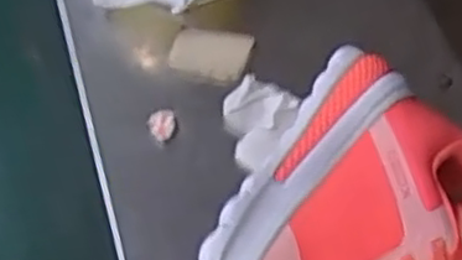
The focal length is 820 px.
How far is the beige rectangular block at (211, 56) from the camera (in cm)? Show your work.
Endpoints: (170, 47), (248, 63)
Actual span: about 5.8 cm
Span in pixels = sqrt((248 - 170)^2 + (63 - 47)^2) = 80 px
Distance = focal length * actual span / span in pixels = 820 * 5.8 / 80 = 59.5 cm
